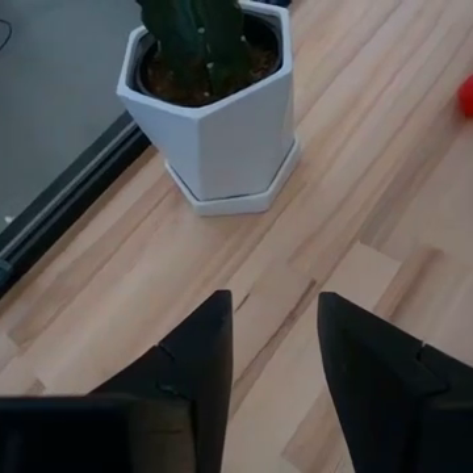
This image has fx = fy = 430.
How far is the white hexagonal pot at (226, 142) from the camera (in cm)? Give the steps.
Actual size: about 12.1 cm
Edge pixels: (132, 115), (292, 104)
Apparent size = sqrt((292 - 132)^2 + (115 - 104)^2) = 160 px
Distance from the camera = focal length * actual size / apparent size = 430 * 12.1 / 160 = 32.5 cm
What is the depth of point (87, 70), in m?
2.013
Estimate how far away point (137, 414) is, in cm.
3.6
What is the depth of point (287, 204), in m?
0.398
